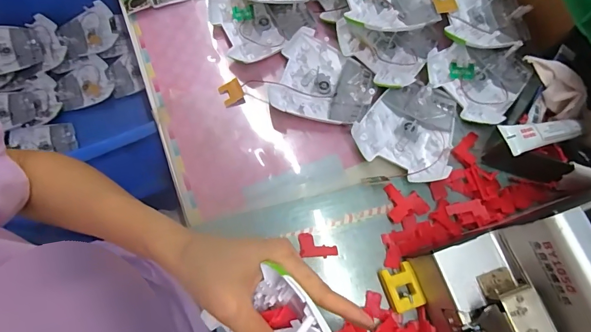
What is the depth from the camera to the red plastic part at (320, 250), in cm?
37.1
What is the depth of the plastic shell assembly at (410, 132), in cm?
39.8
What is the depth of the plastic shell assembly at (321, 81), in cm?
41.4
